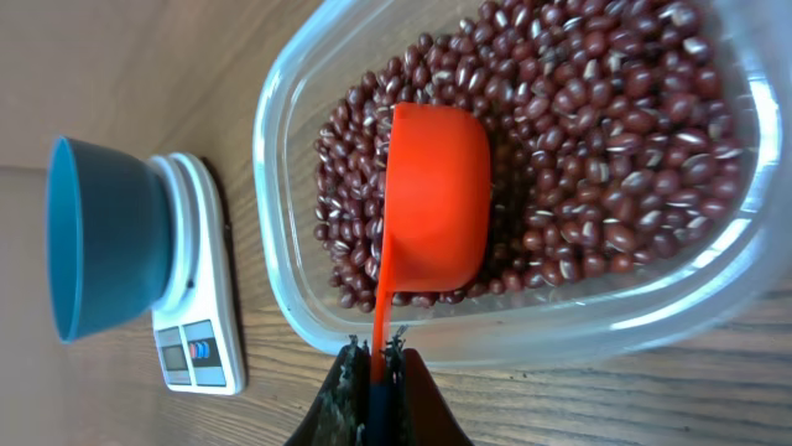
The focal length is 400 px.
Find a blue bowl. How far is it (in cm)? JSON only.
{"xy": [108, 218], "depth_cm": 28.2}
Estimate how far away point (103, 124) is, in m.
0.676
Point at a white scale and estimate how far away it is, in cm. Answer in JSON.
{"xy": [193, 321], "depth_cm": 34.3}
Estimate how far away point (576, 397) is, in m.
0.149
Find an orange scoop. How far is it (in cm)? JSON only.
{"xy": [438, 155], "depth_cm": 10.9}
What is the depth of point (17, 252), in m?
0.878
